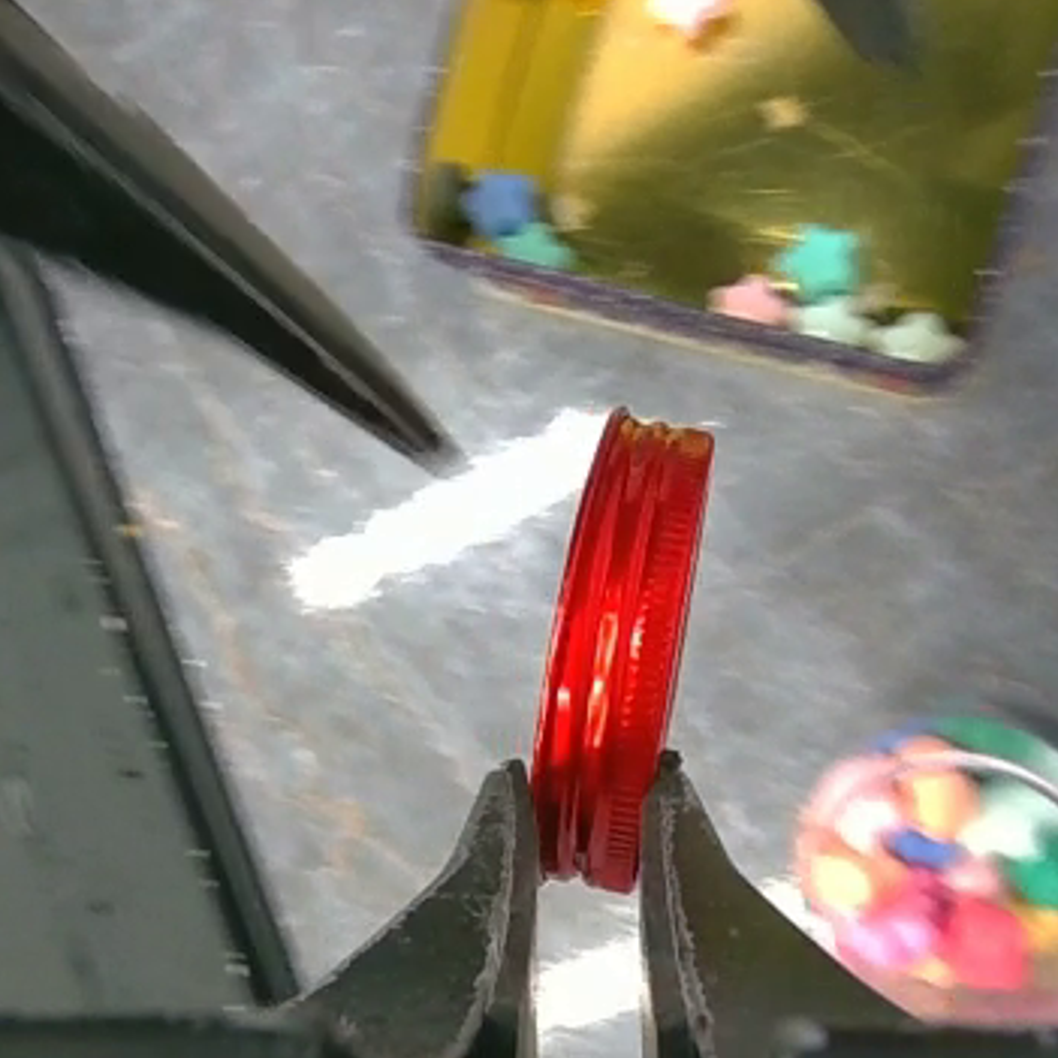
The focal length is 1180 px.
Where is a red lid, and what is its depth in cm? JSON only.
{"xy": [640, 513], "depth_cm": 13.8}
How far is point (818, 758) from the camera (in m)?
0.37
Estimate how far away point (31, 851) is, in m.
0.44
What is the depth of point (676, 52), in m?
0.37
